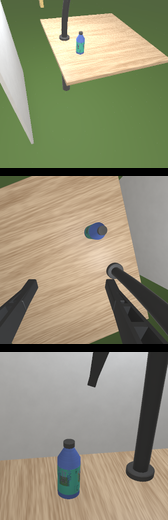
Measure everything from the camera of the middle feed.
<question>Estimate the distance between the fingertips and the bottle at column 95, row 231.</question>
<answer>26.2cm</answer>
